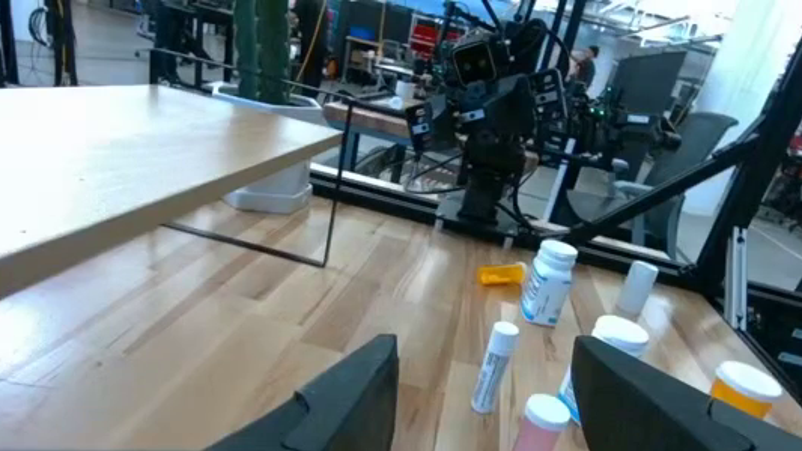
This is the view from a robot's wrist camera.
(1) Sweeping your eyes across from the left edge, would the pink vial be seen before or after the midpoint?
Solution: after
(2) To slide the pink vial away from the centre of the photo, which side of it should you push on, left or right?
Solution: left
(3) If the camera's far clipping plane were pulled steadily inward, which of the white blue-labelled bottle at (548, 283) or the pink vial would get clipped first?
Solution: the white blue-labelled bottle
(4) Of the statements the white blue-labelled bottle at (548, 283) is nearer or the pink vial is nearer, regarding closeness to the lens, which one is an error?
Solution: the white blue-labelled bottle is nearer
